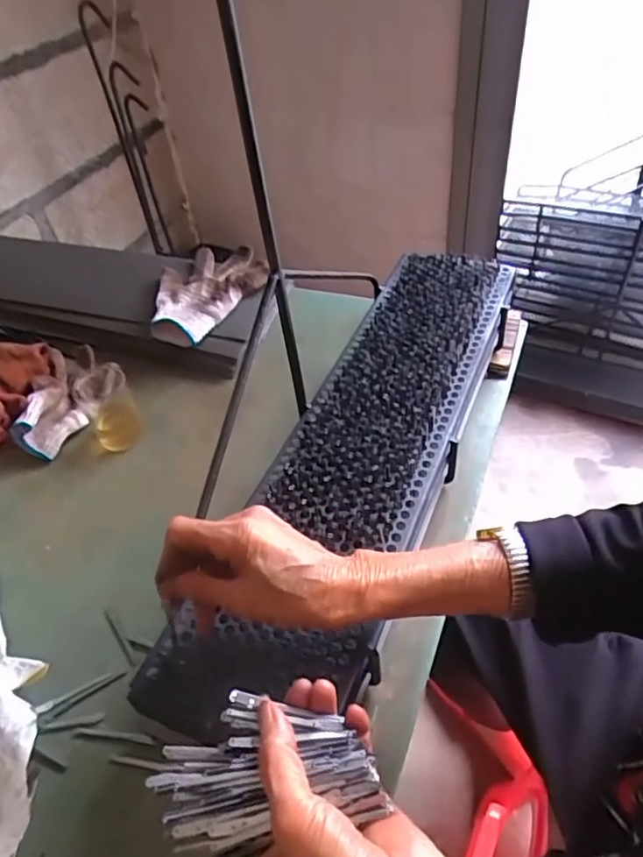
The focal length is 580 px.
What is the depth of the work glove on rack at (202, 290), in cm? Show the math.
Endpoints: (152, 335), (250, 248)
Actual span ≈ 17.7 cm
Apparent span = √((250 - 152)² + (335 - 248)²) = 131 px
Depth = focal length × actual span / apparent span = 580 × 17.7 / 131 = 78.4 cm
